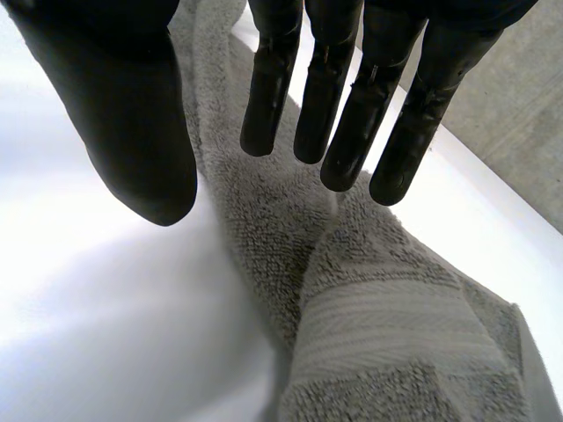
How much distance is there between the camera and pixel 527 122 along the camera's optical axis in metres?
0.58

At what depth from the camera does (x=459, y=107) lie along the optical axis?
0.65m

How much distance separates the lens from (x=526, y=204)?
580mm

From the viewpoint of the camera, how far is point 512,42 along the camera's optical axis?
581mm

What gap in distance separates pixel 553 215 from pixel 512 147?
13.2cm

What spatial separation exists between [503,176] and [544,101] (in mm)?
132

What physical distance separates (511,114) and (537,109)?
0.118 feet

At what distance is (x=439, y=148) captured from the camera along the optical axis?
56.4 centimetres

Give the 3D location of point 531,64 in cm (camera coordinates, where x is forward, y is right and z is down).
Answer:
(56.5, 41.7, -23.7)

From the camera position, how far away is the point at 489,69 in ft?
2.00

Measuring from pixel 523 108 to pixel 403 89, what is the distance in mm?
221

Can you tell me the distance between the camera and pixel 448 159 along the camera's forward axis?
546 mm

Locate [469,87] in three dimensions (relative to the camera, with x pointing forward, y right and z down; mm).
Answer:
(638, 354, -224)

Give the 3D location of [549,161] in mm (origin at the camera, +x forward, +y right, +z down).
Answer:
(562, 444, -77)

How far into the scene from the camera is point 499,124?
609mm

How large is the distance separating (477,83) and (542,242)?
1.008 ft

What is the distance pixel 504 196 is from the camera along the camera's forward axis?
555mm
